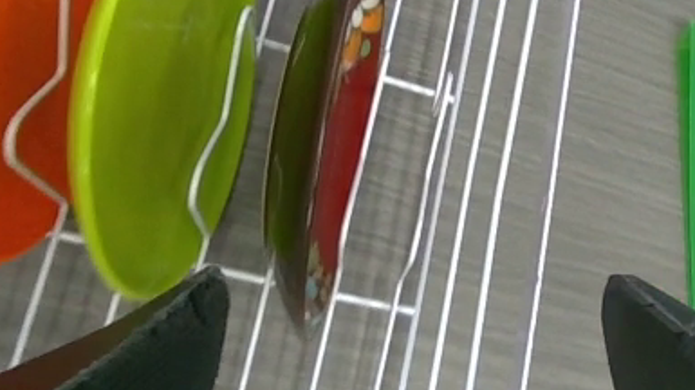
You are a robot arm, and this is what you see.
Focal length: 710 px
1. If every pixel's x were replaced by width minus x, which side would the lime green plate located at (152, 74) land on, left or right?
right
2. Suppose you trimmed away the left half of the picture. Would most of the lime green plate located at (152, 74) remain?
no
